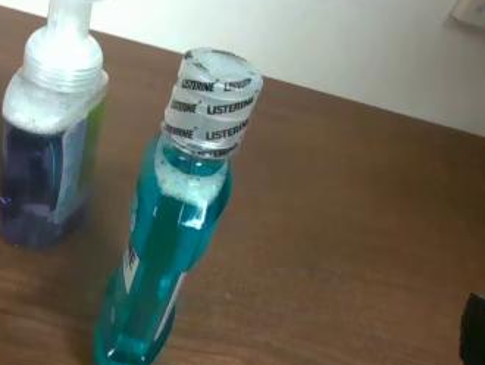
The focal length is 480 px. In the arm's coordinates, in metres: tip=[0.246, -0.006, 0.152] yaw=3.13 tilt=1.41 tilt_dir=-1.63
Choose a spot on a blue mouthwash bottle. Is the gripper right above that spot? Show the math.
Blue mouthwash bottle: pixel (185, 178)
Where the gripper would land: below the picture
Gap right in the picture ≈ 0.005 m
Gap up in the picture ≈ 0.089 m
Picture right, in the arm's axes = (cos(yaw), sin(yaw)) = (cos(3.13), sin(3.13)) = (-1.000, 0.012)
Picture up, in the arm's axes = (-sin(yaw), cos(yaw)) = (-0.012, -1.000)
Move = gap right · picture right + gap up · picture up = 0.005 · (-1.000, 0.012) + 0.089 · (-0.012, -1.000) = (-0.006, -0.089) m
Goal = tip + move = (0.246, -0.006) + (-0.006, -0.089) = (0.240, -0.095) m
Length of the move = √((-0.006)² + (-0.089)²) = 0.089 m
Lined up (within 0.02 m)? 0.089 ≥ 0.02, so no
